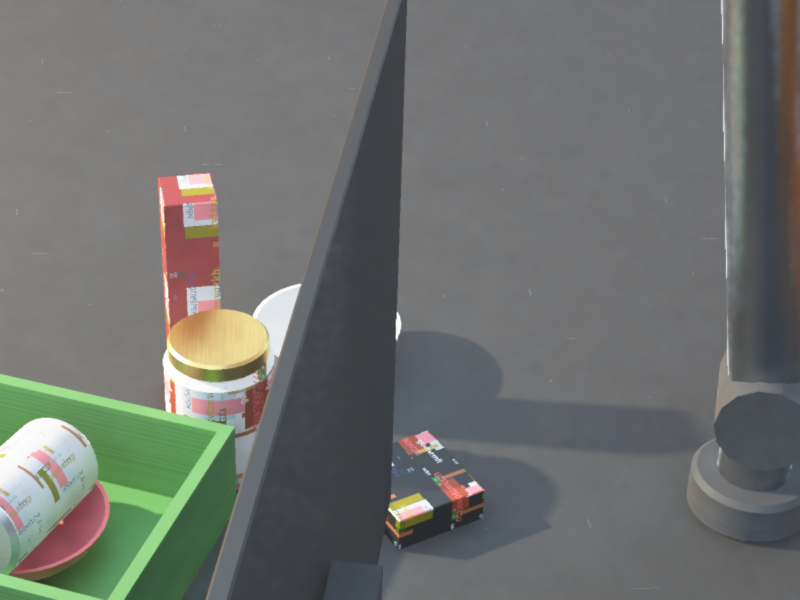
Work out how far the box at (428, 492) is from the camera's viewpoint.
about 1.32 m
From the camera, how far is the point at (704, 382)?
about 1.48 m
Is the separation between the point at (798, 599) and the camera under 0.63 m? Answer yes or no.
no
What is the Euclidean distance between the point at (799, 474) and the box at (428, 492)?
about 0.27 m
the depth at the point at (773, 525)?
about 1.31 m
